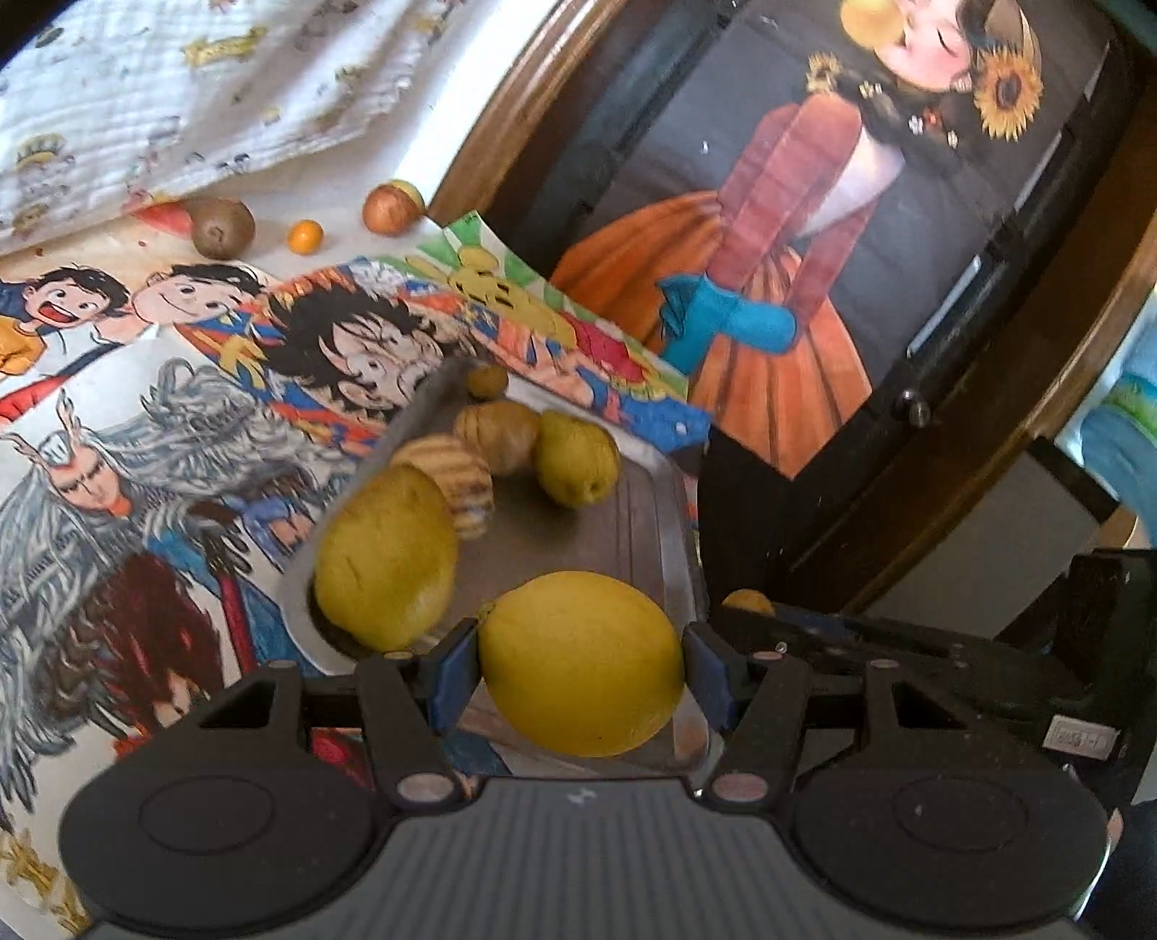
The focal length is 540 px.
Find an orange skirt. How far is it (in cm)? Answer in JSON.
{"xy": [781, 406], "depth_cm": 92.6}
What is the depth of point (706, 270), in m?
0.821
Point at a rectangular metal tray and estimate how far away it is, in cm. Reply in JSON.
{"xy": [636, 536], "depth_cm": 34.9}
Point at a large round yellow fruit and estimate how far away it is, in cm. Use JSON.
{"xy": [580, 654], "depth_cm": 12.1}
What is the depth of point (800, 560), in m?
1.069
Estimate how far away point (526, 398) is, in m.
0.410
